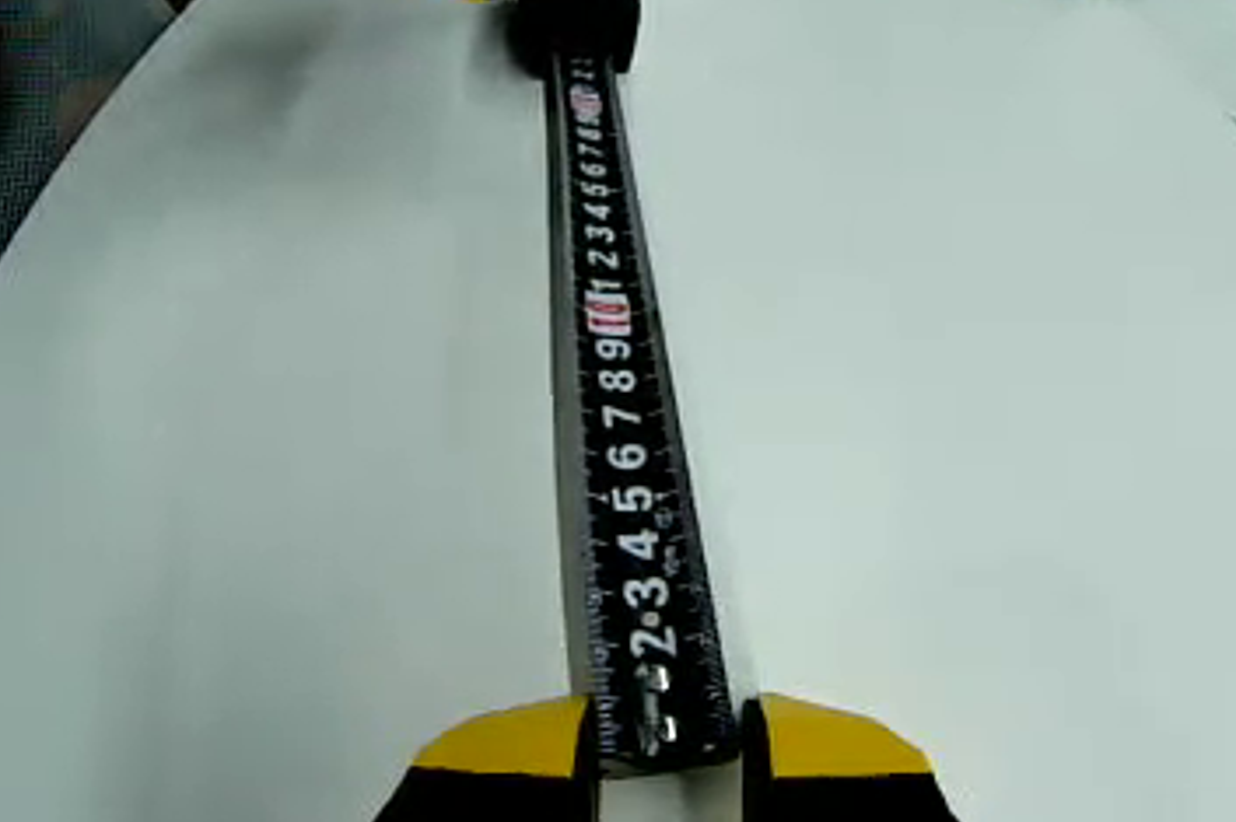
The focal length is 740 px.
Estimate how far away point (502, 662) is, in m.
0.132
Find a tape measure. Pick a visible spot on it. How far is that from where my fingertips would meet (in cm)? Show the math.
Where the fingertips would meet: at (696, 671), depth ≈ 12.5 cm
Tape measure: at (660, 694), depth ≈ 11.3 cm
Ahead = object depth − fingertip depth = 11.3 − 12.5 = -1.2 cm
Right of the fingertips ≈ -0.6 cm
Down from the fingertips ≈ -0.2 cm
Total distance = √(ahead² + right² + down²) = √((-1.2)² + (-0.6)² + (-0.2)²) = 1.4 cm
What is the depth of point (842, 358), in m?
0.185
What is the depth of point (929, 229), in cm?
22.1
